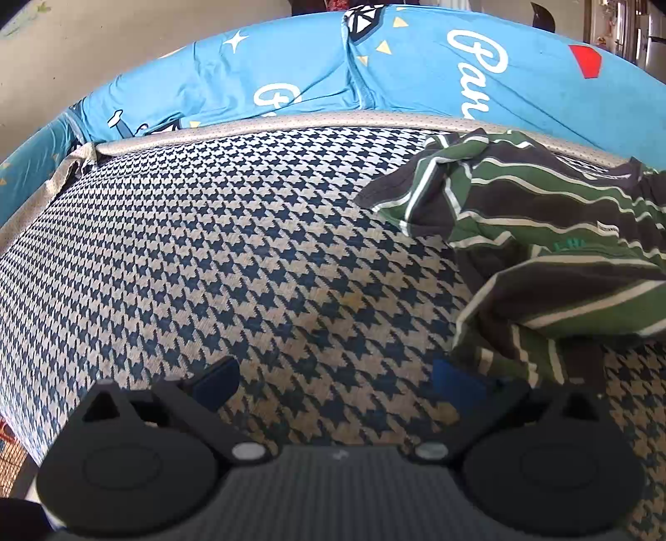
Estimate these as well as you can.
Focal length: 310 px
What is the distance between the camera and the surface at (x=583, y=145)?
Answer:
29.4 cm
What is the distance between the camera and the surface at (x=220, y=304)?
Answer:
21.9 cm
What is the distance between the camera and the surface at (x=157, y=344)?
Answer:
19.9 cm
